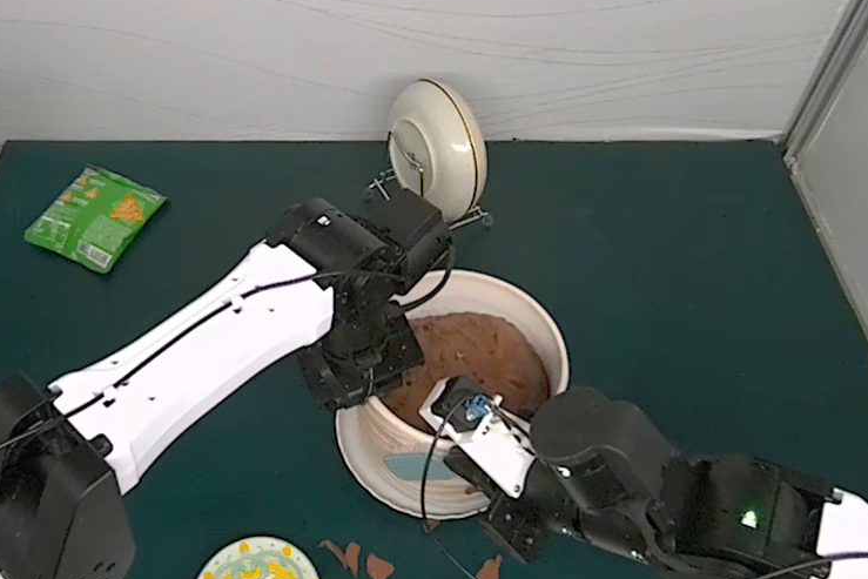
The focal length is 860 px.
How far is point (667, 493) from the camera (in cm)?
52.9
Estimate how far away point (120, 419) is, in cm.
48.1
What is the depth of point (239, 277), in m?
0.553
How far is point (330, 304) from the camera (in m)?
0.568
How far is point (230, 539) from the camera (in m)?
0.818
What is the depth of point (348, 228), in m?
0.607
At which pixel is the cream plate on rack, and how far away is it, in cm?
(435, 142), 101.1 cm
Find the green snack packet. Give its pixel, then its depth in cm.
(98, 215), 112.0 cm
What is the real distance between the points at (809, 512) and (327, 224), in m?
0.343
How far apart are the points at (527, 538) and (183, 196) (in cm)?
69.5
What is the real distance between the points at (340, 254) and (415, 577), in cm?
44.1
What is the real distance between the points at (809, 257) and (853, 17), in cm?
31.2
